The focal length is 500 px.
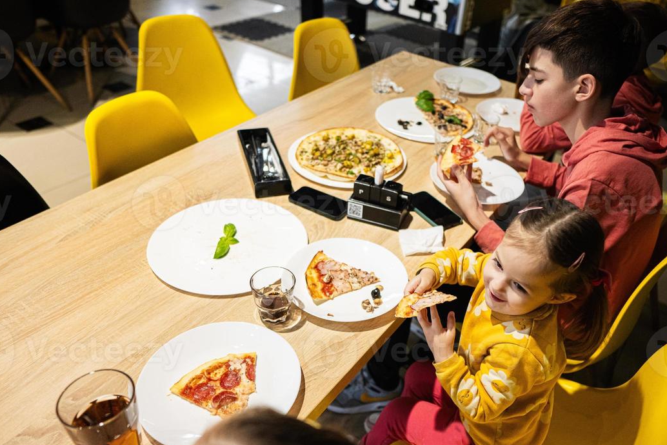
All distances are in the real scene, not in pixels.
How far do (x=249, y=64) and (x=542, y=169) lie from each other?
346 centimetres

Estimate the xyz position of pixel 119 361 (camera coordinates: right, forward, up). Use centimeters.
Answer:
(-45, 110, -29)

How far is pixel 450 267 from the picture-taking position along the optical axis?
4.11ft

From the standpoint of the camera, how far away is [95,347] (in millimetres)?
1122

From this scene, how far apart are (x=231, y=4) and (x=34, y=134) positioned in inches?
125

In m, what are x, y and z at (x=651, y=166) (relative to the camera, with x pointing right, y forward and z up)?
(0.90, 1.35, 0.16)

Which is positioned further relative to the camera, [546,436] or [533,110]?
[533,110]

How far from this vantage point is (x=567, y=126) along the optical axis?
5.06ft

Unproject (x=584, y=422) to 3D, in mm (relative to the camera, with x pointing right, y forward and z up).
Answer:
(651, 1253, -519)

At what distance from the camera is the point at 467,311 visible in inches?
48.9

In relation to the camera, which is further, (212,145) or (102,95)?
(102,95)

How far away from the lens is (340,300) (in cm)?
124

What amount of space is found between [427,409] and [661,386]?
53cm

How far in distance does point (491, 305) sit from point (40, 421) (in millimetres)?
917

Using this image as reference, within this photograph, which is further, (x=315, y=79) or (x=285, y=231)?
(x=315, y=79)

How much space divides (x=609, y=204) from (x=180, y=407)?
1.14 m

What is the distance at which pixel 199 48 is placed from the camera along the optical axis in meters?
2.42

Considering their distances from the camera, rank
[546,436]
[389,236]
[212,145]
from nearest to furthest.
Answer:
[546,436] < [389,236] < [212,145]

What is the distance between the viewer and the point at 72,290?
1259 mm

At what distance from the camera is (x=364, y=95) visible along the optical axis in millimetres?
2239

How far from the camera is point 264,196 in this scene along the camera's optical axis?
1590mm

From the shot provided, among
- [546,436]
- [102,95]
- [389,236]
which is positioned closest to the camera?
[546,436]

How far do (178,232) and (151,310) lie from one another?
28cm
